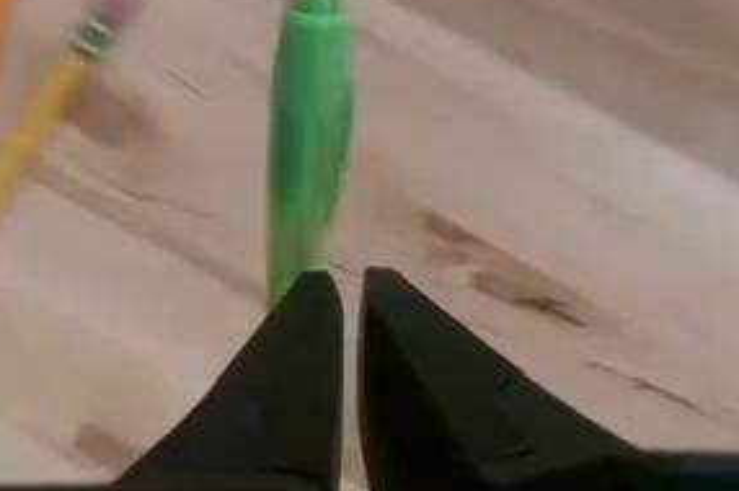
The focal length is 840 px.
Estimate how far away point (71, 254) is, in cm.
25.6
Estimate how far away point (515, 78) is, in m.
0.207
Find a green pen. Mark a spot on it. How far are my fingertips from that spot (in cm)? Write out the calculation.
Where the fingertips would meet: pixel (343, 299), depth ≈ 10.9 cm
Green pen: pixel (311, 133), depth ≈ 22.5 cm
Ahead = object depth − fingertip depth = 22.5 − 10.9 = 11.6 cm
Right of the fingertips ≈ 0.3 cm
Down from the fingertips ≈ -2.5 cm
Straight-line distance = √(ahead² + right² + down²) = √(11.6² + 0.3² + (-2.5)²) = 11.9 cm
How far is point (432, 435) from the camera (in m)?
0.067
